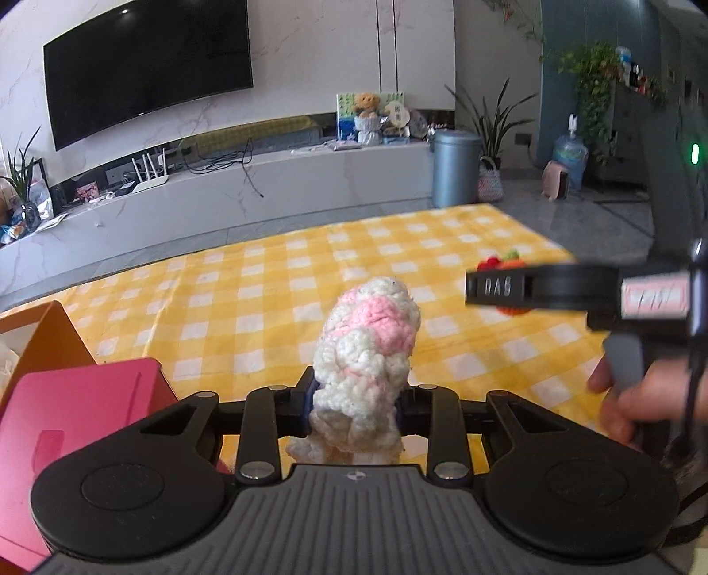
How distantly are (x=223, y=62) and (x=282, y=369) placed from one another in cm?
152.9

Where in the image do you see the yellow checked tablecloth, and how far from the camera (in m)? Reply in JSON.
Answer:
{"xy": [266, 301], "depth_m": 0.353}

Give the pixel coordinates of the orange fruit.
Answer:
(513, 311)

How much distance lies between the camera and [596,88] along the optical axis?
148.8 cm

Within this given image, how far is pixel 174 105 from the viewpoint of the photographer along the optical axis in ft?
4.109

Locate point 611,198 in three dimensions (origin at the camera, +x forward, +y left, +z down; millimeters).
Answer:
(1843, -1918, -738)

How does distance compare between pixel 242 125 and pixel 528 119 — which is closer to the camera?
pixel 242 125

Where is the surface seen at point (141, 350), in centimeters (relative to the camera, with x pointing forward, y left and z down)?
(29.0, 22.5, 5.7)

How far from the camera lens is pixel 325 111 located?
1.509 metres

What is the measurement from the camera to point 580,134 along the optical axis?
180.0 centimetres

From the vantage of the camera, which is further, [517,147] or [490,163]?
[517,147]

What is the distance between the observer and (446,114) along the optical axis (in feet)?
5.467

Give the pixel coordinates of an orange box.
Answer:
[44, 336]

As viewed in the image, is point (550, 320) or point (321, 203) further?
point (321, 203)

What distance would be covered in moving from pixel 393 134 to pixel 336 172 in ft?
1.301

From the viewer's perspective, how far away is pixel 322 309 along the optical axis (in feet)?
1.107

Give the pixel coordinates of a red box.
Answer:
(67,416)

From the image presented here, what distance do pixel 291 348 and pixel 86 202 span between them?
181.1 centimetres

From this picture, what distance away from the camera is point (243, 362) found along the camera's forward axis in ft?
0.922

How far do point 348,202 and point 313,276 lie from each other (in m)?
1.266

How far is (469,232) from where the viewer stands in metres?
0.467
